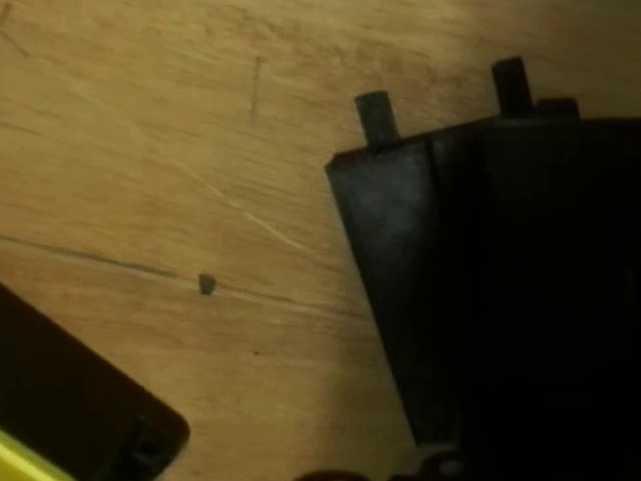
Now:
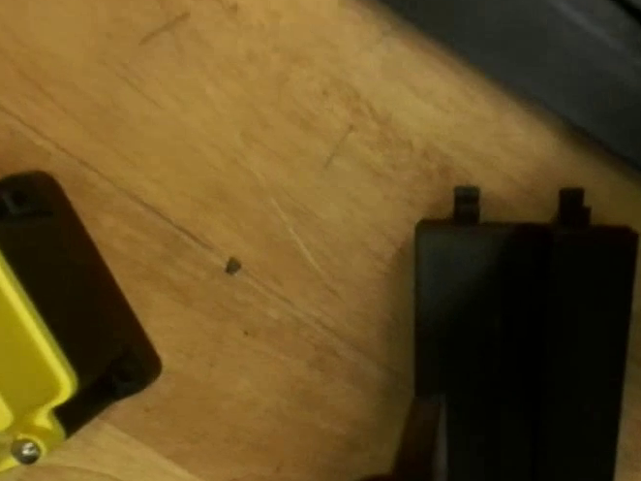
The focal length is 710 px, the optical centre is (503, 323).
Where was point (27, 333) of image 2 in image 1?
out of view
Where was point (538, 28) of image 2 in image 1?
out of view
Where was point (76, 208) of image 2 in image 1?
[13, 289]
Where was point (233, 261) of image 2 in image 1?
[204, 278]
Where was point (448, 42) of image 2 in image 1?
out of view
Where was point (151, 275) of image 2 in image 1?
[128, 330]
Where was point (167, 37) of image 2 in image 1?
[1, 43]
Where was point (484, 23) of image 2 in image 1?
out of view
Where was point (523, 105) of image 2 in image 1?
out of view
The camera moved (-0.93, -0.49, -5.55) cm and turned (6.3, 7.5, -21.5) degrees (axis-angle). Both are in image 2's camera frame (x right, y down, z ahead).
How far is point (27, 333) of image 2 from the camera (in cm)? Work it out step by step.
In image 1: out of view, so can't triangulate
Estimated depth ≈ 20.0 cm
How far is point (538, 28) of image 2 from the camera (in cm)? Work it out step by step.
In image 1: out of view, so can't triangulate
Estimated depth ≈ 21.0 cm
